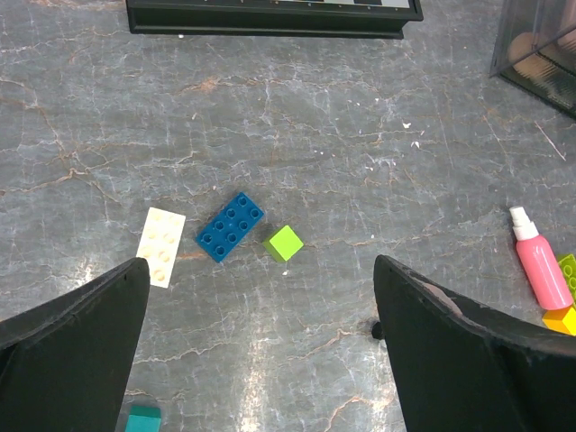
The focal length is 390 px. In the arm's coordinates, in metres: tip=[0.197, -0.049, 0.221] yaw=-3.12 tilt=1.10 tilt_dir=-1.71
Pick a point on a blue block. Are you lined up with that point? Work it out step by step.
Blue block: pixel (241, 214)
Where the gripper would land if it went straight down: (192, 282)
Error right in the picture ≈ 0.041 m
Error up in the picture ≈ 0.062 m
Picture right, in the arm's axes = (cos(yaw), sin(yaw)) = (cos(-3.12), sin(-3.12)) = (-1.000, -0.022)
Picture up, in the arm's axes = (-sin(yaw), cos(yaw)) = (0.022, -1.000)
Move = error right · picture right + error up · picture up = 0.041 · (-1.000, -0.022) + 0.062 · (0.022, -1.000) = (-0.040, -0.063) m
New position = tip + move = (0.197, -0.049) + (-0.040, -0.063) = (0.157, -0.112) m
Length of the move = √((-0.040)² + (-0.063)²) = 0.075 m
Lined up (within 0.02 m)? 0.075 ≥ 0.02, so no
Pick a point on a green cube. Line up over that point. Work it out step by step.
Green cube: pixel (283, 243)
Where the gripper would land if it went straight down: (192, 282)
Error right in the picture ≈ 0.079 m
Error up in the picture ≈ 0.033 m
Picture right, in the arm's axes = (cos(yaw), sin(yaw)) = (cos(-3.12), sin(-3.12)) = (-1.000, -0.022)
Picture up, in the arm's axes = (-sin(yaw), cos(yaw)) = (0.022, -1.000)
Move = error right · picture right + error up · picture up = 0.079 · (-1.000, -0.022) + 0.033 · (0.022, -1.000) = (-0.078, -0.035) m
New position = tip + move = (0.197, -0.049) + (-0.078, -0.035) = (0.119, -0.084) m
Length of the move = √((-0.078)² + (-0.035)²) = 0.085 m
Lined up to begin with (within 0.02 m)? 0.085 ≥ 0.02, so no
